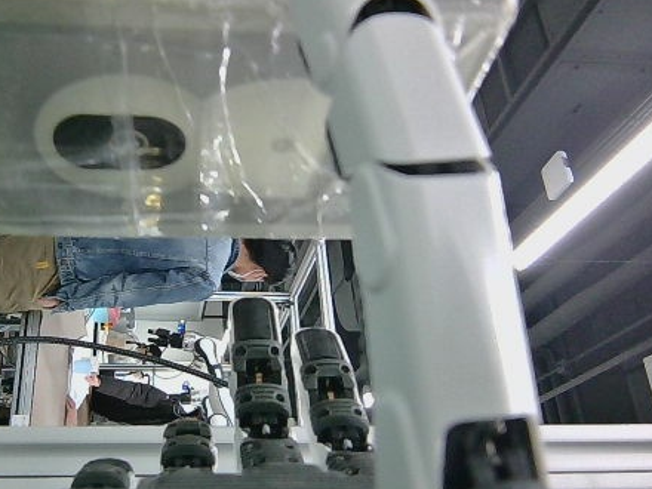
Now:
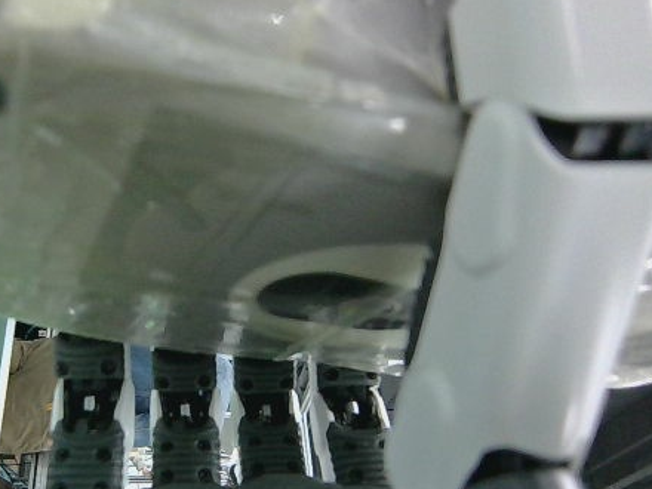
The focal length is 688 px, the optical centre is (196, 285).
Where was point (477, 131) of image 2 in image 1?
moved
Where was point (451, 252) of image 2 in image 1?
moved
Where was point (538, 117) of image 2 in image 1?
moved
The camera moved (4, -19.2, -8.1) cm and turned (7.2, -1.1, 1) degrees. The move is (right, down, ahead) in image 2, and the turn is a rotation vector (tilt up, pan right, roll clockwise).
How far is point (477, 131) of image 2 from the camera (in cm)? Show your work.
Match in image 1: it moved, so can't triangulate
Depth ~ 7.4 cm
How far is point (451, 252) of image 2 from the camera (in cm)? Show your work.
Match in image 1: it moved, so can't triangulate
Depth ~ 7.7 cm
